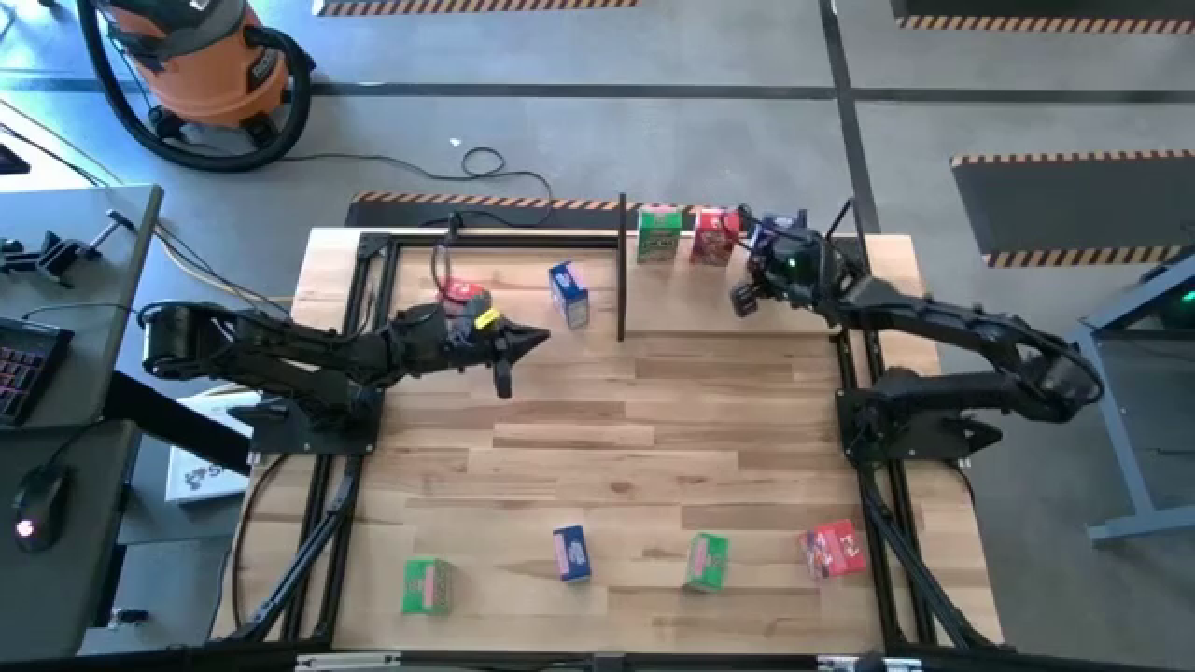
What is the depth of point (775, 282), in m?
0.95
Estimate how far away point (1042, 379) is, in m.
0.68
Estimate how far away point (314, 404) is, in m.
0.89
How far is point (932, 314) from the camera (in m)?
0.75
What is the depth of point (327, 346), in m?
0.79
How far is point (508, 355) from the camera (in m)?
0.89
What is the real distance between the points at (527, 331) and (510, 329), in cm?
2.6
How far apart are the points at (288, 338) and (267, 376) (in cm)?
9.8
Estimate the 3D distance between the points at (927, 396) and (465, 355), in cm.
66.7
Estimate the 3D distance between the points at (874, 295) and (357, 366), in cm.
71.6
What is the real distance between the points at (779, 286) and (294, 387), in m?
0.74
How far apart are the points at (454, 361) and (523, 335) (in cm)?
11.4
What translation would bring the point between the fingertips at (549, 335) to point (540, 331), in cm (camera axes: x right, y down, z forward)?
-1.4, -0.6, -0.8
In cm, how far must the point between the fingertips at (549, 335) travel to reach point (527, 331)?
3.7
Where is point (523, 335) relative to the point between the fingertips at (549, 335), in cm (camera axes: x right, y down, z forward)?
-4.0, 0.0, -1.0
